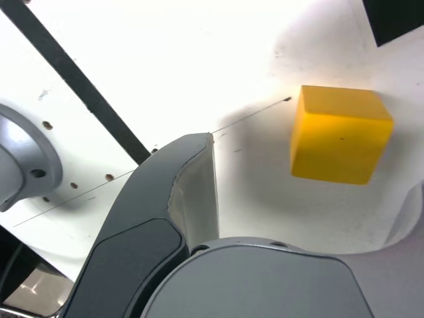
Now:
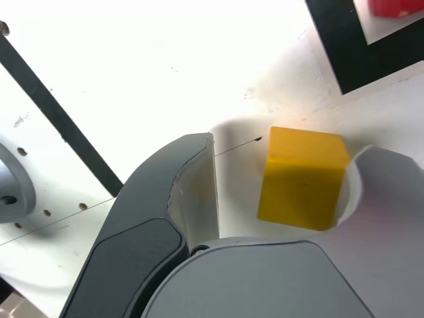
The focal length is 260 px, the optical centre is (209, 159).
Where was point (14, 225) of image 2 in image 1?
[42, 199]
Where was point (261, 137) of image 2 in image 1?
[290, 97]
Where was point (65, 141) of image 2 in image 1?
[90, 112]
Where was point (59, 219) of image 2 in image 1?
[86, 191]
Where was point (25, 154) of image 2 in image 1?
[50, 127]
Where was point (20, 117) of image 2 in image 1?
[44, 90]
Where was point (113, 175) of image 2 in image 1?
[140, 144]
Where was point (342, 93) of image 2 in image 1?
[378, 45]
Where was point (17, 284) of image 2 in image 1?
[46, 255]
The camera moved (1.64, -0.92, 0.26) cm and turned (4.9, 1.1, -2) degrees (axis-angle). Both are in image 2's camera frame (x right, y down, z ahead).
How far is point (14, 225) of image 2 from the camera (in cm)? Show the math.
In image 1: (42, 199)
Lens distortion: small
Without the rotation = (42, 199) rotated by (-4.9, -1.1, 2) degrees = (30, 217)
Parallax in x = 30 − 14 = 16 px
Pixels from centre = 30 − 209 = -179 px
Depth = (focal length × move right − pixels from centre × move ahead) ÷ parallax = (260 × 1.64 − (-179) × 0.26) ÷ 16 = (426.4 − (-46.54)) ÷ 16 = 472.94 ÷ 16 = 29.6 cm
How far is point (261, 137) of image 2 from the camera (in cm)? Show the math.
In image 1: (290, 97)
Lens distortion: small
Without the rotation = (290, 97) rotated by (-4.9, -1.1, 2) degrees = (285, 123)
Parallax in x = 285 − 261 = 24 px
Pixels from centre = 285 − 209 = 76 px
Depth = (focal length × move right − pixels from centre × move ahead) ÷ parallax = (260 × 1.64 − 76 × 0.26) ÷ 24 = (426.4 − 19.76) ÷ 24 = 406.64 ÷ 24 = 16.9 cm
